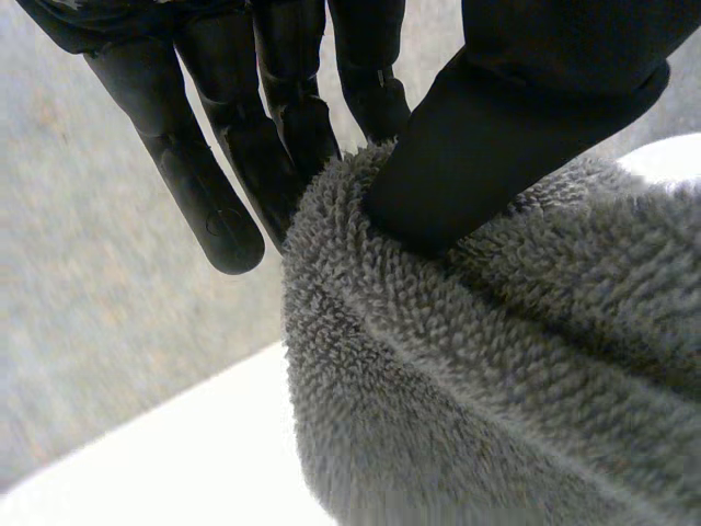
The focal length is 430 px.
1. Is the camera more than 38 inches away from point (244, 287)? Yes or no?
no
2. Report the depth difference of point (172, 266) with respect to point (95, 470). [inches]
3.7 inches
3. How far would I have to move to get from point (95, 470) to point (205, 266) in a straight line, in inches?
11.0 inches
4. Checking: how far is point (205, 266) from my camera right now, in inches?
23.9 inches
5. Can you estimate how far point (46, 323) is from point (244, 287), in inches?
10.1 inches
6. Depth to point (103, 312), please. [inches]
22.7 inches
7. Less than 9 inches between the lens and point (240, 392)? Yes or no?
no
